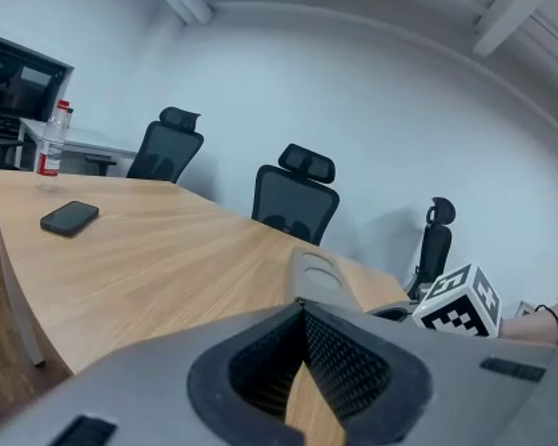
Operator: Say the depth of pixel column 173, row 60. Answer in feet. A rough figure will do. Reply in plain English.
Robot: 6 feet, roughly.
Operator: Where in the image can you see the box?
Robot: column 320, row 270
